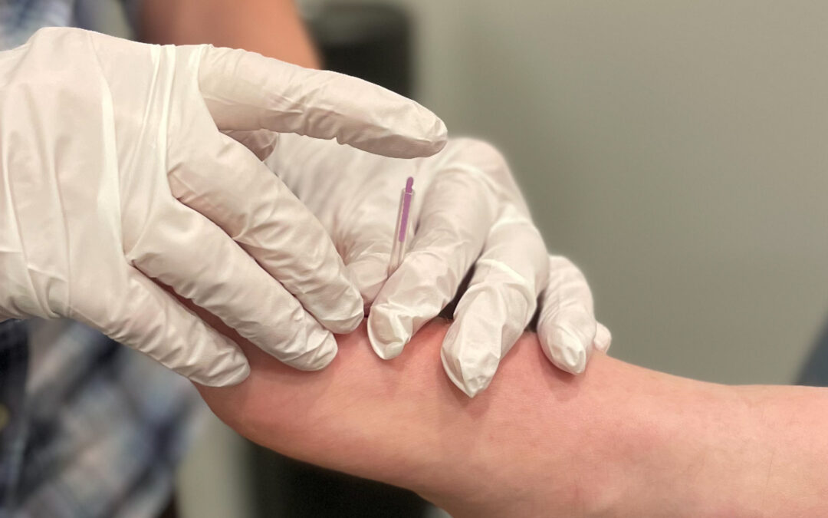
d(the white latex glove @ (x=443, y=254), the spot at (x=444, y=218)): 17 millimeters
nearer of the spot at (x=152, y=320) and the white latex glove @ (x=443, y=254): the spot at (x=152, y=320)
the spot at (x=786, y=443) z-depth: 205 millimeters
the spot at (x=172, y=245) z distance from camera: 159 millimeters
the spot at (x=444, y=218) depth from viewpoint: 223 millimeters
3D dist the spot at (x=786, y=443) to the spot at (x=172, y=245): 177 millimeters
